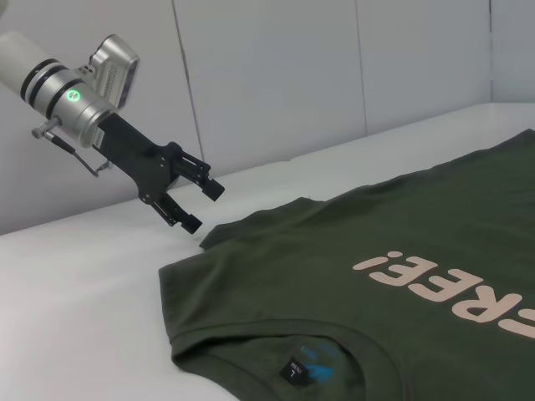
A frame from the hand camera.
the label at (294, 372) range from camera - 0.314 m
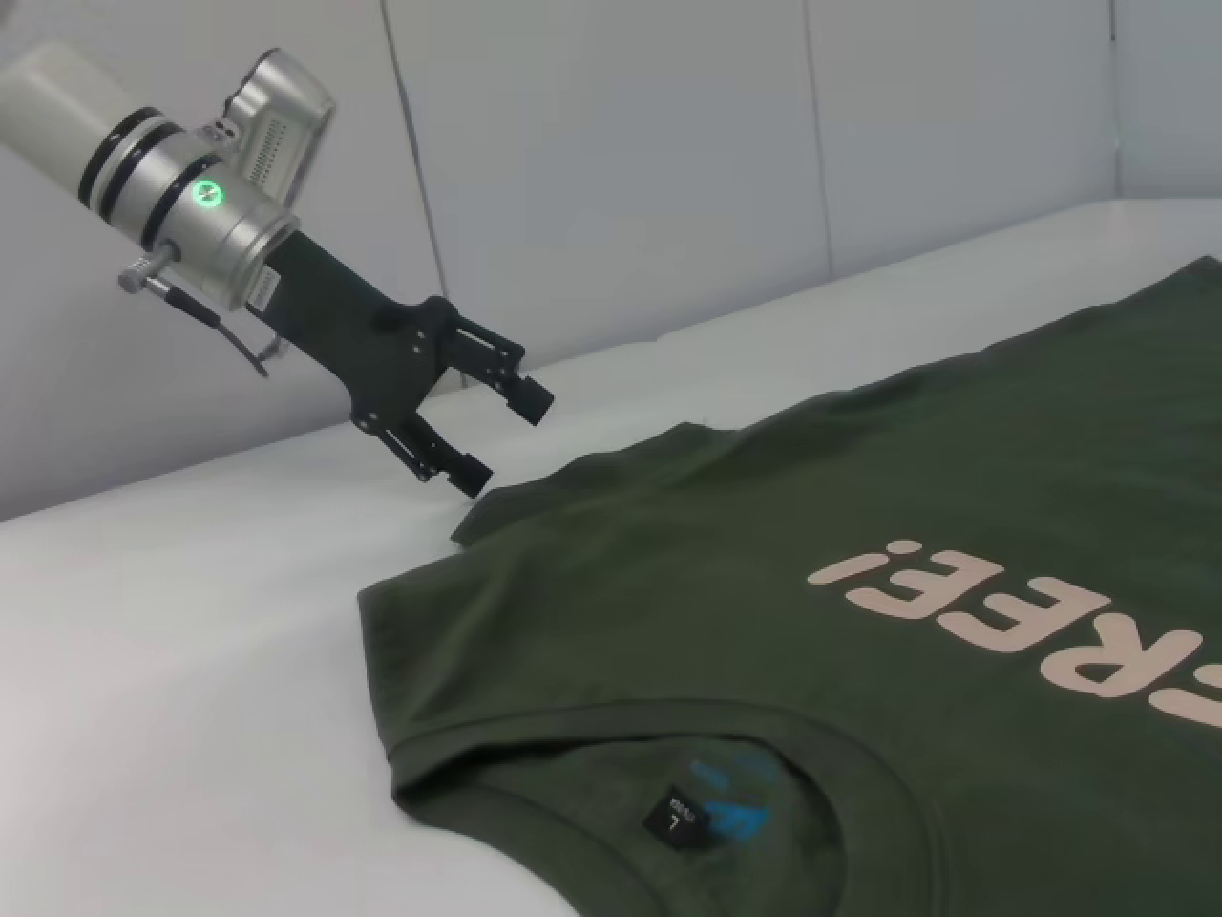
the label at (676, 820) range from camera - 0.306 m
